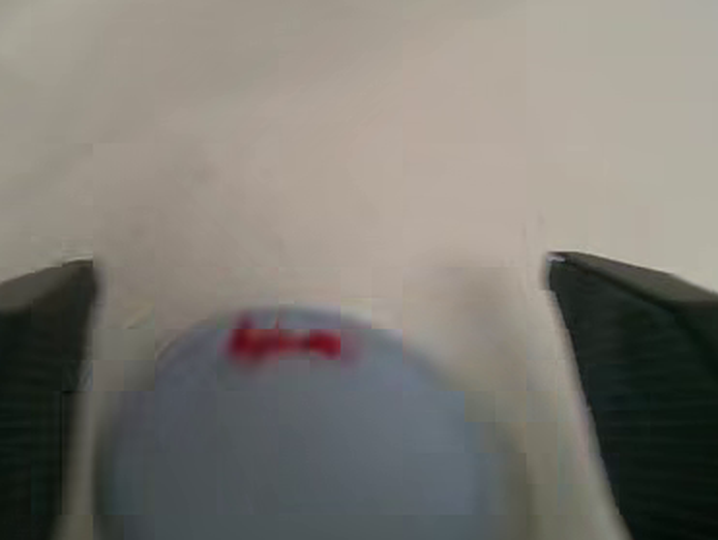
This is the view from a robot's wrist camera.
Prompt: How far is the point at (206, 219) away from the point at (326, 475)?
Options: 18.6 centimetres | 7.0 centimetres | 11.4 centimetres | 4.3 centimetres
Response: 7.0 centimetres

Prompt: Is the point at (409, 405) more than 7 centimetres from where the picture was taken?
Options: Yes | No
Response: Yes

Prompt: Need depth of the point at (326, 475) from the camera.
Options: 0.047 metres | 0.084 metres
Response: 0.084 metres

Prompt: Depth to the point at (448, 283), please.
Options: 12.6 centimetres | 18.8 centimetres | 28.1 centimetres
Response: 12.6 centimetres

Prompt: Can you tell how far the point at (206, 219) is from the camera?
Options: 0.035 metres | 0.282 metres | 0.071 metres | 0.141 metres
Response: 0.141 metres

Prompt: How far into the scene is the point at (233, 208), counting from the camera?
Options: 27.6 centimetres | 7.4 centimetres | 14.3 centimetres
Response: 14.3 centimetres

